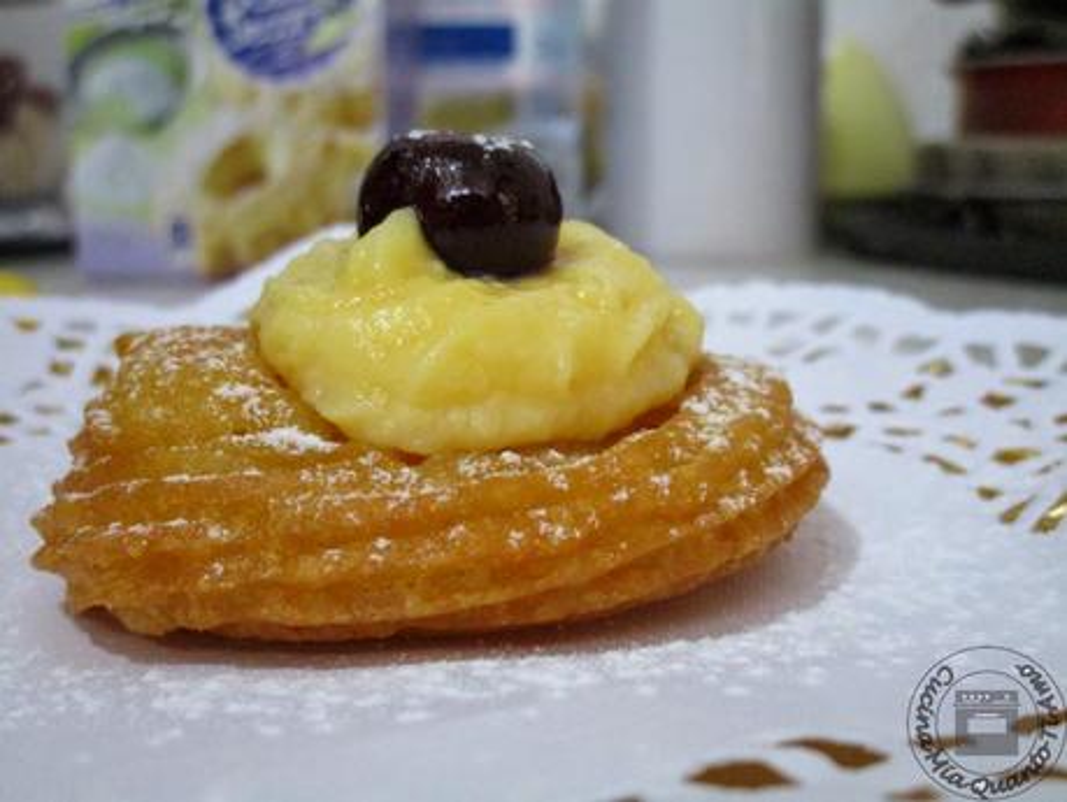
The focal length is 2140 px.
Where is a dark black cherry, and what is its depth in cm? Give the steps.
Pixel: (468, 201)
Edge pixels: (370, 166), (559, 233)
Span in pixels = sqrt((559 - 370)^2 + (233 - 166)^2) = 201 px
Actual span: about 2.1 cm
Depth = focal length * actual span / span in pixels = 2140 * 2.1 / 201 = 22.4 cm
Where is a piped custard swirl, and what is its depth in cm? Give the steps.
Pixel: (475, 340)
Edge pixels: (256, 335), (698, 349)
Span in pixels = sqrt((698 - 256)^2 + (349 - 335)^2) = 442 px
Actual span: about 4.5 cm
Depth = focal length * actual span / span in pixels = 2140 * 4.5 / 442 = 21.8 cm
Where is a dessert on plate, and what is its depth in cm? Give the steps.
Pixel: (426, 433)
Edge pixels: (56, 489), (775, 377)
Span in pixels = sqrt((775 - 56)^2 + (489 - 377)^2) = 728 px
Actual span: about 7.4 cm
Depth = focal length * actual span / span in pixels = 2140 * 7.4 / 728 = 21.8 cm
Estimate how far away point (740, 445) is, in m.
0.223
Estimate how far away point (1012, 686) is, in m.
0.191
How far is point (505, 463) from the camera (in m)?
0.214
